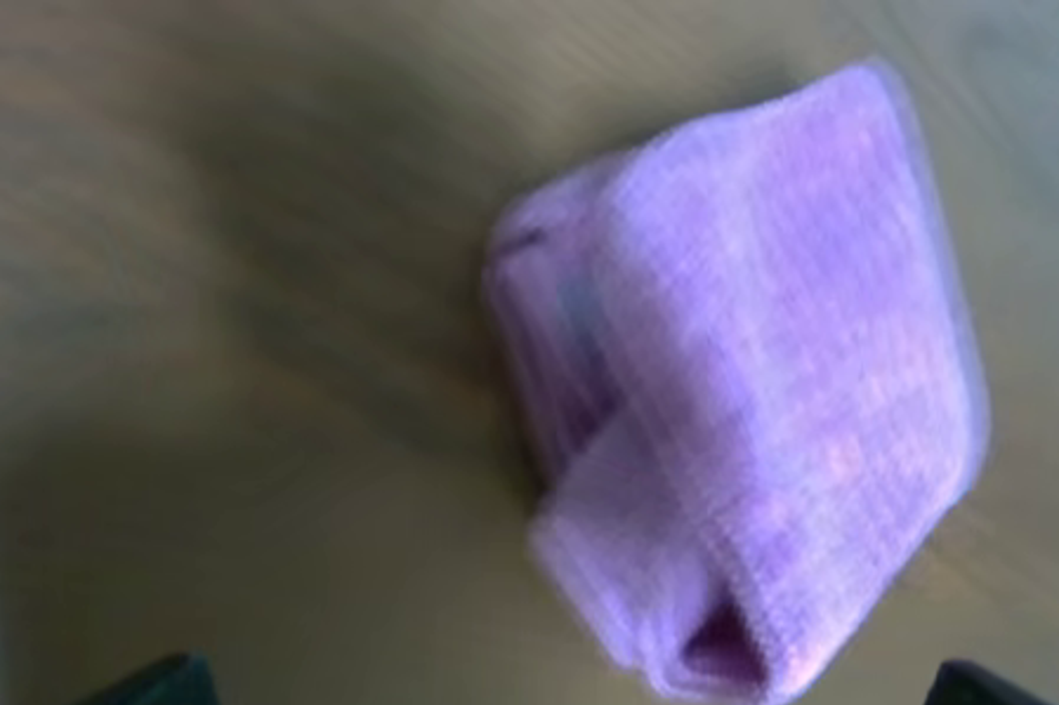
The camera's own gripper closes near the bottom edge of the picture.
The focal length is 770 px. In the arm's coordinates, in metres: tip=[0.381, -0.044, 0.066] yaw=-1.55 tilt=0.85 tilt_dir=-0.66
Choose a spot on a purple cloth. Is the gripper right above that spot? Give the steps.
Purple cloth: at (727, 298)
Where the gripper would land: (338, 638)
Offset right in the picture ≈ 0.068 m
Offset up in the picture ≈ 0.074 m
Picture right, in the arm's axes = (cos(yaw), sin(yaw)) = (cos(-1.55), sin(-1.55)) = (0.021, -1.000)
Picture up, in the arm's axes = (-sin(yaw), cos(yaw)) = (1.000, 0.021)
Move = offset right × picture right + offset up × picture up = 0.068 × (0.021, -1.000) + 0.074 × (1.000, 0.021) = (0.075, -0.066) m
Target = tip + move = (0.381, -0.044) + (0.075, -0.066) = (0.456, -0.110) m
Length of the move = √(0.075² + (-0.066)²) = 0.100 m
Lined up (within 0.02 m)? 0.100 ≥ 0.02, so no
